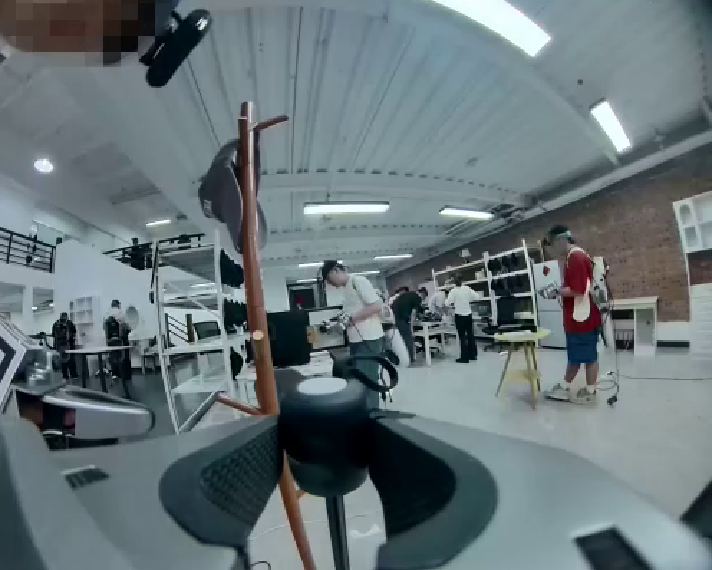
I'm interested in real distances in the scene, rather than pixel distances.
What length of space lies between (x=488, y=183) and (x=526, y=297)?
228.9 centimetres

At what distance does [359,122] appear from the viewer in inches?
72.79

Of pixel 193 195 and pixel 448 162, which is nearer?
pixel 193 195

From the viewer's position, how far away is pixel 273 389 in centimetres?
34.5

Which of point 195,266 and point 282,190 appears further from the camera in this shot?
point 282,190

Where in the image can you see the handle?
(325, 440)

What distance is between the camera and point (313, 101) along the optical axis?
150.8cm

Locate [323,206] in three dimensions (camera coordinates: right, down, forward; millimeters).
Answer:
(-402, -1030, 2698)

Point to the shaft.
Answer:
[336,556]

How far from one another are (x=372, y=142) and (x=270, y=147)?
3.575 feet

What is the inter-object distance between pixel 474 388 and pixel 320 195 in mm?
3427

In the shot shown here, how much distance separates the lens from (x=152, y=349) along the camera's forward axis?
3.305m

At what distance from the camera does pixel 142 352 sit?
3193 mm

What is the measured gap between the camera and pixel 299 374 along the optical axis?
1.557m

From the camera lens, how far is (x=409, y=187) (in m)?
2.880

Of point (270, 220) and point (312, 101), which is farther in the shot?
point (270, 220)

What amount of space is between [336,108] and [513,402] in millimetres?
3360

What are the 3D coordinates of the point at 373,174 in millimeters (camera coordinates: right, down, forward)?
(261, -1469, 2735)

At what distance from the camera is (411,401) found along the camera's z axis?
242.1 centimetres
